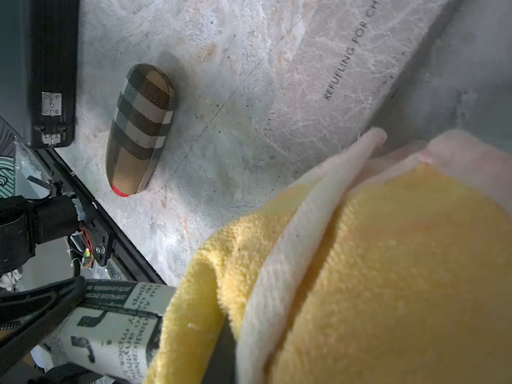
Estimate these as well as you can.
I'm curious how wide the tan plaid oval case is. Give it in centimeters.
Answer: 6.3
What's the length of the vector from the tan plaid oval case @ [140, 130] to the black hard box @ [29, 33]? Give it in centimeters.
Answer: 23.4
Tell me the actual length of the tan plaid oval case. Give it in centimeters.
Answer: 15.8
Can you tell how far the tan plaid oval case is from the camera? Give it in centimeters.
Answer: 30.0
